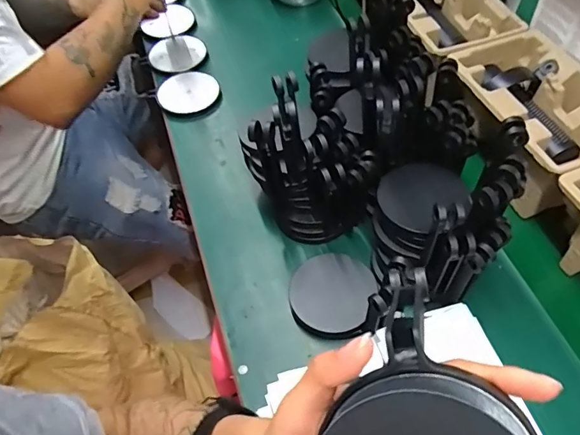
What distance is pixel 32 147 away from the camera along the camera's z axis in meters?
0.856

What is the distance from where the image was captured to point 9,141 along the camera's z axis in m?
0.835

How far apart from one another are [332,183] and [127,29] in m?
0.464

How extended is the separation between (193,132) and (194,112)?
4.0 cm

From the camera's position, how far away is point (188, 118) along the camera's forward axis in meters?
0.728

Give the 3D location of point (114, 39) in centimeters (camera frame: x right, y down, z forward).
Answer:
(-26.9, -27.3, 73.0)

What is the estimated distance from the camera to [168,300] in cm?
130.1

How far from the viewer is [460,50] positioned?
0.613 metres

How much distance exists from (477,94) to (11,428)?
23.34 inches

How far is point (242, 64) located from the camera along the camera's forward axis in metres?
0.862

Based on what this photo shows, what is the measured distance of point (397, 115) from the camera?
0.492 meters

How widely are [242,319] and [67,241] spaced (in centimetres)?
45.1

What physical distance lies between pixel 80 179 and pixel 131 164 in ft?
0.345

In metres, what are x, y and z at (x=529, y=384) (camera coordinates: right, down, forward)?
(0.102, 0.071, 0.188)

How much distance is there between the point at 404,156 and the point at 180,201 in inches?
23.79

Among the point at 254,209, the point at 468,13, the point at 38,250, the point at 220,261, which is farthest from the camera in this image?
the point at 38,250

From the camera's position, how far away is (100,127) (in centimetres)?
95.8

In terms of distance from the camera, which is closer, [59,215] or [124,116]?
[59,215]

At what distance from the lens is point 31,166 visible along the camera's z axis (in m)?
0.857

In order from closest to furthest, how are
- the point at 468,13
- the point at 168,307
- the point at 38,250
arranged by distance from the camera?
the point at 468,13
the point at 38,250
the point at 168,307

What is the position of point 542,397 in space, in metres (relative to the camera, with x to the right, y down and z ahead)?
(0.106, 0.076, 0.186)

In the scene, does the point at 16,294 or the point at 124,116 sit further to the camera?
the point at 124,116

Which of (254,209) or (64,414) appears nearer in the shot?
(64,414)
